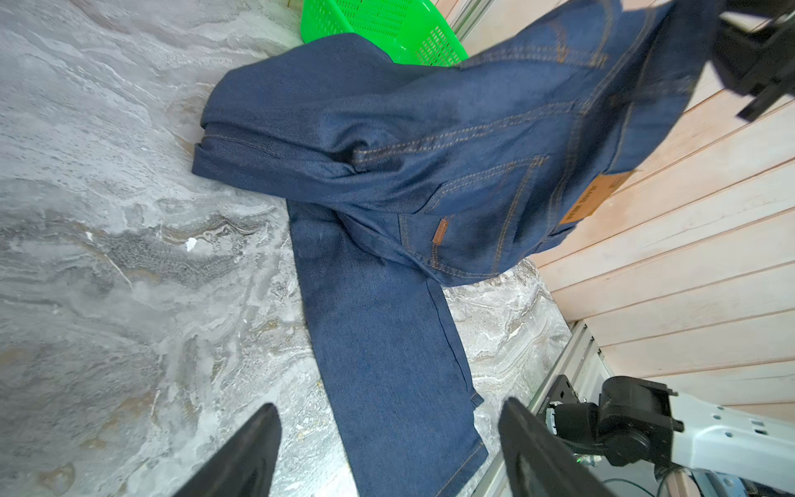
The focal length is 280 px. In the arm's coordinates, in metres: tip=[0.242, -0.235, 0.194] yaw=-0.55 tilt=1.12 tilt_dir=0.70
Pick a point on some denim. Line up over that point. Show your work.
Denim: pixel (432, 170)
Spot straight below the gripper: (260, 433)
Offset right in the picture ≈ 0.074 m
Offset up in the picture ≈ 0.192 m
Picture right, in the arm's axes = (cos(yaw), sin(yaw)) = (cos(-0.55), sin(-0.55)) = (0.853, -0.523)
Picture up, in the arm's axes = (-sin(yaw), cos(yaw)) = (0.523, 0.853)
Move = offset right × picture right + offset up × picture up = 0.074 × (0.853, -0.523) + 0.192 × (0.523, 0.853) = (0.164, 0.125) m
New position = tip + move = (0.242, -0.235) + (0.164, 0.125) = (0.406, -0.110) m
Length of the move = √(0.164² + 0.125²) = 0.206 m
Lined up already (within 0.02 m)? 0.206 ≥ 0.02, so no
